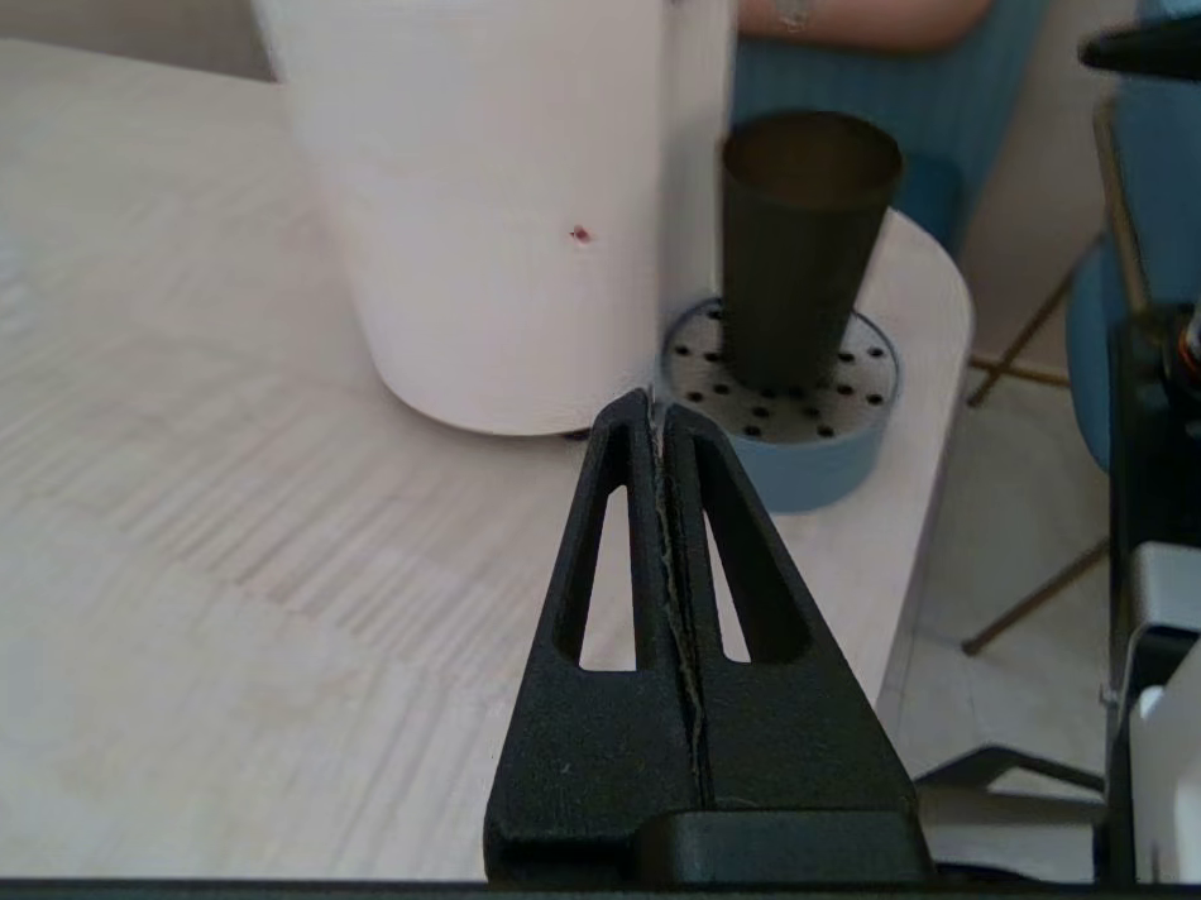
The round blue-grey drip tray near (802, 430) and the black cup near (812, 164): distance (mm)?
121 millimeters
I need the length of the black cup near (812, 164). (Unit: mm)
123 millimeters
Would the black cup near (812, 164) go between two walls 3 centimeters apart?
nope
